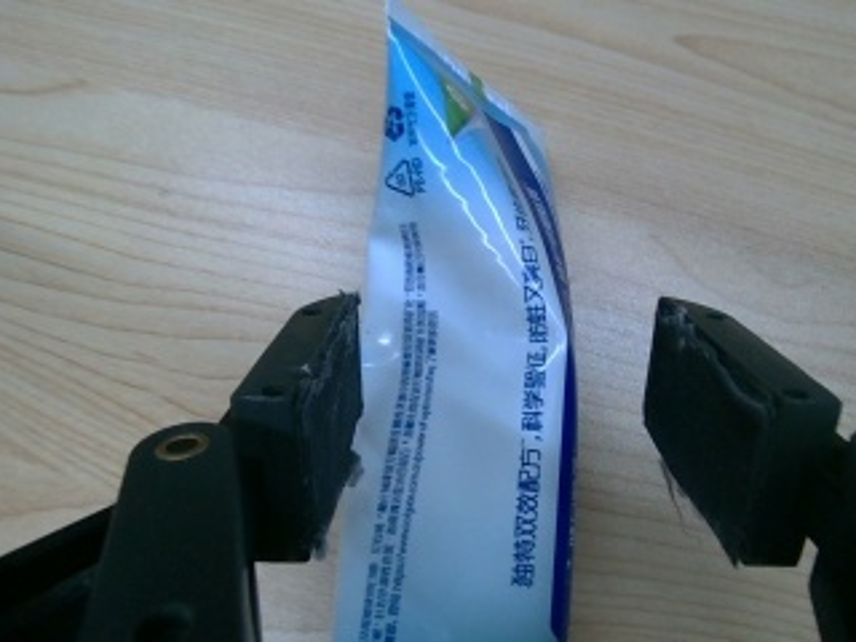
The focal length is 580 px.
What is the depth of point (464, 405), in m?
0.104
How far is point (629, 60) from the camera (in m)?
0.160
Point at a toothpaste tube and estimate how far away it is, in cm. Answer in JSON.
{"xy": [456, 547], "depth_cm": 9.6}
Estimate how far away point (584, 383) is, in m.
0.136
